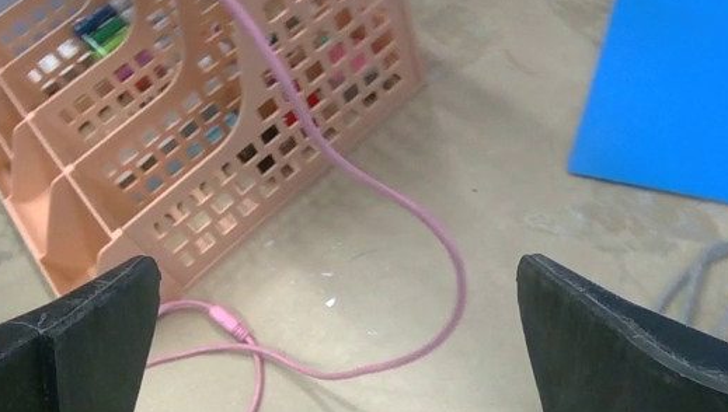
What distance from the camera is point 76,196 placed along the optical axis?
1.414 ft

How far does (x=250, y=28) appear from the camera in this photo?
1.149ft

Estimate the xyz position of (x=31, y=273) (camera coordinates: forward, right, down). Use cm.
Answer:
(49.4, -27.6, 5.7)

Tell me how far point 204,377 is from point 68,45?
326 millimetres

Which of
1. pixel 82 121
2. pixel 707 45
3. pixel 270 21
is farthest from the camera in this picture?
pixel 82 121

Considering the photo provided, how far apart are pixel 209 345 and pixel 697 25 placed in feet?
1.393

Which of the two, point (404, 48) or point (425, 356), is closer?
point (425, 356)

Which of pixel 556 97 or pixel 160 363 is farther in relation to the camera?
pixel 556 97

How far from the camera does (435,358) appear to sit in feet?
1.251

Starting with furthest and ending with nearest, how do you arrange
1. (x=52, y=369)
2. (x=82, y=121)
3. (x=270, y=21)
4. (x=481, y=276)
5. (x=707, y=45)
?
(x=82, y=121)
(x=707, y=45)
(x=481, y=276)
(x=270, y=21)
(x=52, y=369)

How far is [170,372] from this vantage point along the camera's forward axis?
0.418 metres

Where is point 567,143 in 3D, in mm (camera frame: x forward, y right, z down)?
(440, 145, -45)

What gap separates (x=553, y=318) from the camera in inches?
4.99

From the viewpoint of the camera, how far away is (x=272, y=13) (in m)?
0.372

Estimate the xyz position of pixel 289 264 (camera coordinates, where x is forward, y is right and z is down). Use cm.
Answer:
(44.1, -5.4, 4.2)

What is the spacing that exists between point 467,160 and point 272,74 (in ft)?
0.513

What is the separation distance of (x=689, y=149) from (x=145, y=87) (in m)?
0.425

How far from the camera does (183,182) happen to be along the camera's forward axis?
387 mm

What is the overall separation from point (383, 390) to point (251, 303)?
0.116 meters

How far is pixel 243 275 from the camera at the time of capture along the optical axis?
1.462ft

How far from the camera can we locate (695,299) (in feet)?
1.190

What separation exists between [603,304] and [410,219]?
1.082 ft
